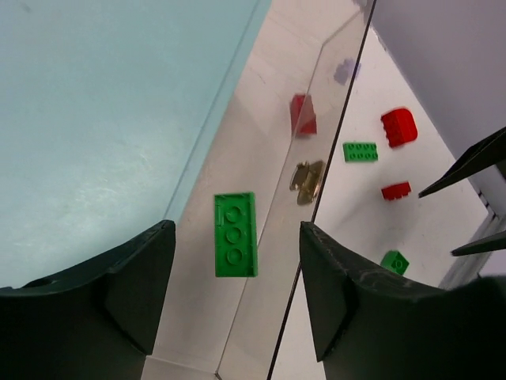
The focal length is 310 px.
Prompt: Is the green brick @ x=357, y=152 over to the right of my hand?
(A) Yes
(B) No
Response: A

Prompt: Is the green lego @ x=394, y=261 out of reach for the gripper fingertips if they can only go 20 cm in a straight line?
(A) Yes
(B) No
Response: A

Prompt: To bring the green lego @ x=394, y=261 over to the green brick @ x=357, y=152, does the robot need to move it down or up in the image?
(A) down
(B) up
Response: B

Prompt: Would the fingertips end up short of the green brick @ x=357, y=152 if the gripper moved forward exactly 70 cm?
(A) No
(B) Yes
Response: A

